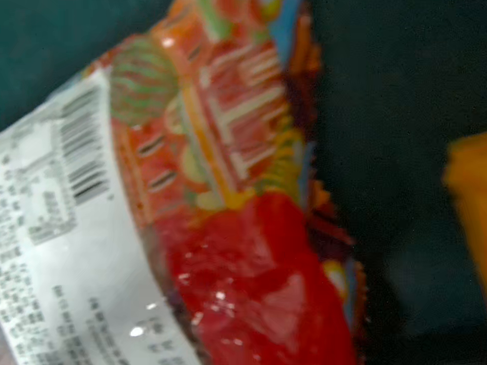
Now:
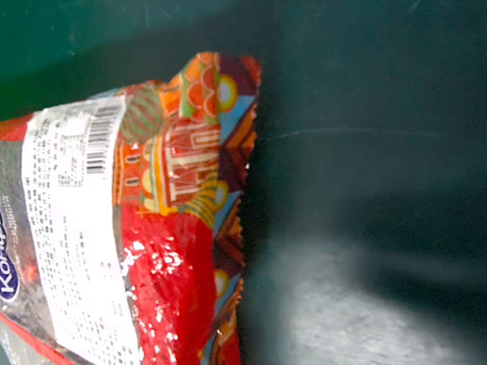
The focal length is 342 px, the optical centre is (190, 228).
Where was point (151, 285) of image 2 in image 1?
moved
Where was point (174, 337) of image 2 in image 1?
moved
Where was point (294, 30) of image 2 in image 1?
out of view
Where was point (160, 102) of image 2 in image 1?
moved
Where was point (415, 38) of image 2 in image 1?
out of view
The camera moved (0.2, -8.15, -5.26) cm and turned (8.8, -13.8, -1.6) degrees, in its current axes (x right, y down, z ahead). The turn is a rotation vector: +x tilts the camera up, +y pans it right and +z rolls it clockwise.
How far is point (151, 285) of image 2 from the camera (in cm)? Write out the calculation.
Match in image 1: it moved, so can't triangulate
Depth by eye ≈ 10.5 cm
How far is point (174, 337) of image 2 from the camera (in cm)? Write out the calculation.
Match in image 1: it moved, so can't triangulate
Depth by eye ≈ 10.2 cm
